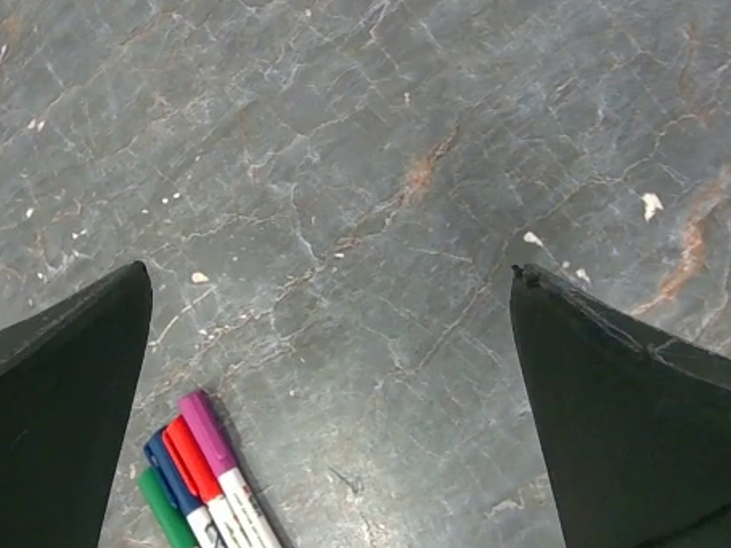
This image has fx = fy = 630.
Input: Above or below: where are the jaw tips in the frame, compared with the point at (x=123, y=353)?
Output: above
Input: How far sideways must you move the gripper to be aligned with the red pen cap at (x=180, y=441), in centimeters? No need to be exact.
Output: 7 cm to the left
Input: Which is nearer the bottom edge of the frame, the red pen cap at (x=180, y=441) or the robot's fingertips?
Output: the red pen cap at (x=180, y=441)
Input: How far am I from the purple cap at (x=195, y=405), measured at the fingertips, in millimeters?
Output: 172 mm
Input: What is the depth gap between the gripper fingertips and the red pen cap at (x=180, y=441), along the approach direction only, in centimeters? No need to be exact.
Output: 2 cm
